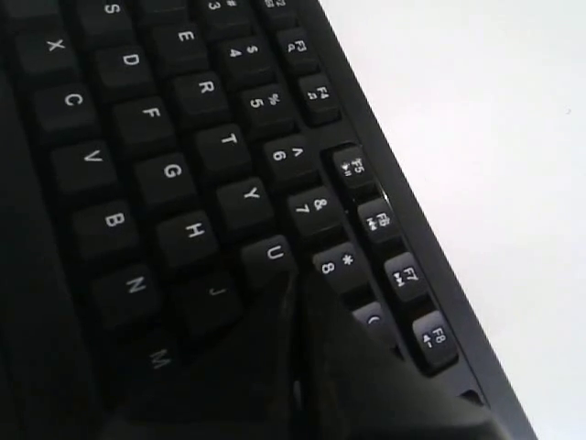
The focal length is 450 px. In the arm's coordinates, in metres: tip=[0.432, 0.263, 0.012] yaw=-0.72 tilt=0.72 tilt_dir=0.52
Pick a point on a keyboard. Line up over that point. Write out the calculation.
Keyboard: at (196, 153)
Going straight down, the gripper lands at: (290, 329)
Gap right in the image ~ -0.029 m
Gap up in the image ~ 0.050 m
Image right, in the arm's axes = (cos(yaw), sin(yaw)) = (cos(-0.72), sin(-0.72)) = (0.752, -0.659)
Image up, in the arm's axes = (-sin(yaw), cos(yaw)) = (0.659, 0.752)
Move = gap right * image right + gap up * image up = -0.029 * (0.752, -0.659) + 0.050 * (0.659, 0.752) = (0.011, 0.057) m
Target = tip + move = (0.432, 0.263) + (0.011, 0.057) = (0.443, 0.320) m
Distance to move = sqrt(0.011**2 + 0.057**2) = 0.058 m
Already lined up (within 0.02 m)? 0.058 >= 0.02, so no
